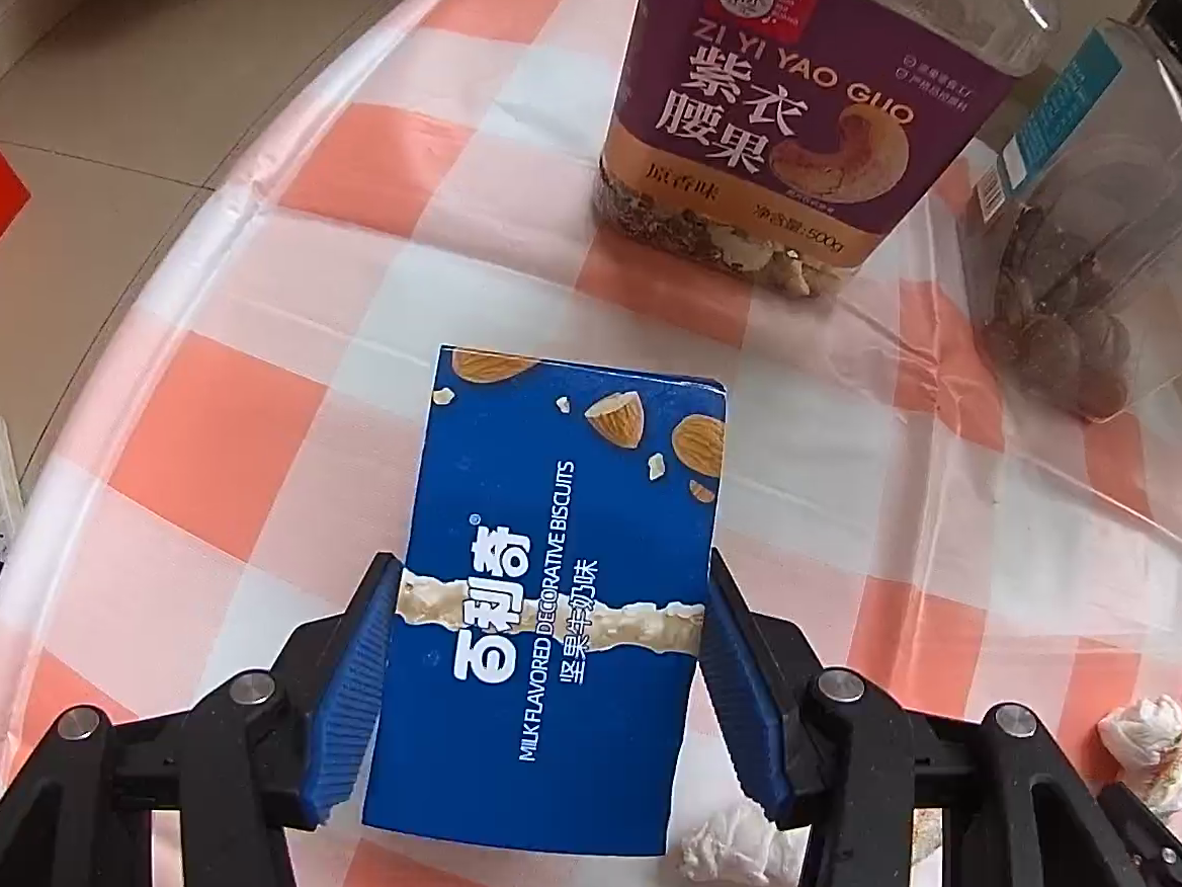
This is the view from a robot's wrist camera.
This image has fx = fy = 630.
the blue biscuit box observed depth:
103 mm
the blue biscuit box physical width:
52 mm
